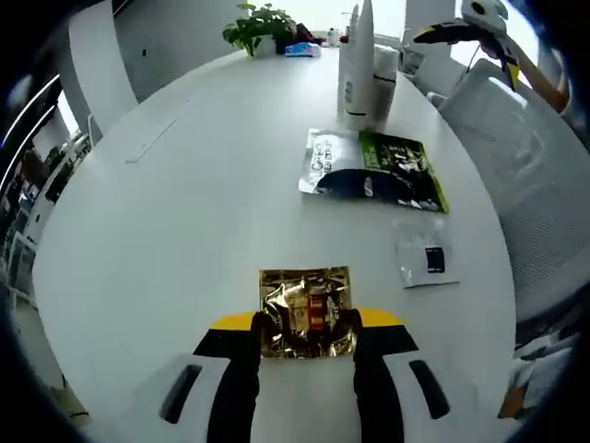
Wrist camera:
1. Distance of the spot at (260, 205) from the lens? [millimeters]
About 175 millimeters.
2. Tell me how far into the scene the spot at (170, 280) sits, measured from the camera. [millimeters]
About 137 millimeters.
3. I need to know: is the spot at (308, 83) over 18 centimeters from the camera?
Yes.
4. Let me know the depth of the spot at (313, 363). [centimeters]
About 10.2 centimeters.
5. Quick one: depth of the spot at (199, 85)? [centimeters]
About 48.3 centimeters.
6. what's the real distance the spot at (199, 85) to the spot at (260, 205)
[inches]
About 24.7 inches.
